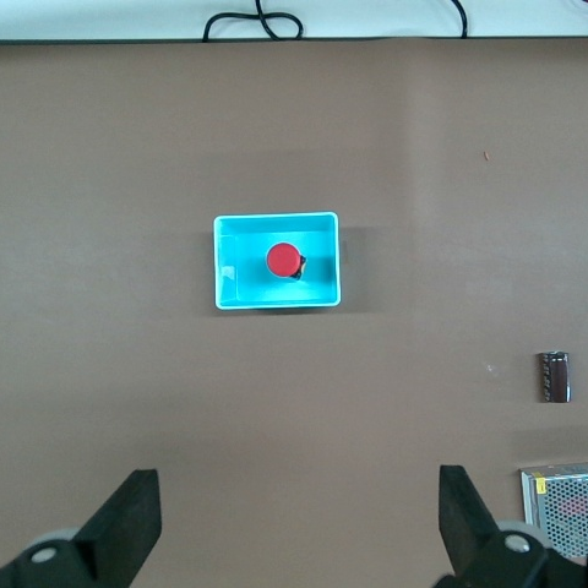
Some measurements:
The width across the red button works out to 43 mm.
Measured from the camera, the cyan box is 594 mm away.
